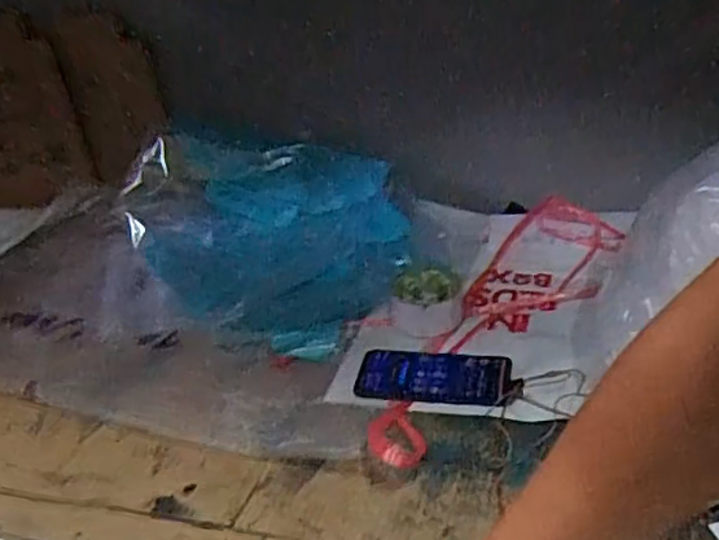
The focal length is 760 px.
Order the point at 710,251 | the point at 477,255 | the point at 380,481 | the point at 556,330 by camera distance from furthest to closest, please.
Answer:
the point at 477,255 → the point at 556,330 → the point at 380,481 → the point at 710,251

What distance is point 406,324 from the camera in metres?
0.87

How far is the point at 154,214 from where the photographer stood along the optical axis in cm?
112.1

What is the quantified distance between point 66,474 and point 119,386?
0.439 feet

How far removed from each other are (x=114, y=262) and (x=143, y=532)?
0.55 meters

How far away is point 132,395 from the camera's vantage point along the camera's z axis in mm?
830

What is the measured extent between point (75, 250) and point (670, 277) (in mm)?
837

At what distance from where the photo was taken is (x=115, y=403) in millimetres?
822

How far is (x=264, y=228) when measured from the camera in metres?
1.08

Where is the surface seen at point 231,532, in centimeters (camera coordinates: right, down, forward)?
(-11.0, 22.6, 64.9)

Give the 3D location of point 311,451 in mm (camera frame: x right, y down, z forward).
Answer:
(-45, 171, 711)

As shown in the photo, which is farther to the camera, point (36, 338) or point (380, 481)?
point (36, 338)

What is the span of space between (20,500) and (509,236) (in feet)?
2.15

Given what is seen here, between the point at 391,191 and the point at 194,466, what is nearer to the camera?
the point at 194,466

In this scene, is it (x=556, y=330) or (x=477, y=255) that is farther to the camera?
(x=477, y=255)

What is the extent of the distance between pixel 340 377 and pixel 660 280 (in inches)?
13.66

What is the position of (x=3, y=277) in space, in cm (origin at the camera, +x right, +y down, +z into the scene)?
(-49.2, 1.1, 106.7)

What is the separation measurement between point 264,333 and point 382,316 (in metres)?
0.15

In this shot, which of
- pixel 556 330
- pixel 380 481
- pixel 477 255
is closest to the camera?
pixel 380 481

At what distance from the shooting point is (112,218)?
3.682 ft

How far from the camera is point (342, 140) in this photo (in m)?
1.09

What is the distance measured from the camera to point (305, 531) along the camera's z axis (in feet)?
2.11

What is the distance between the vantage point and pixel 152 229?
112.8 cm
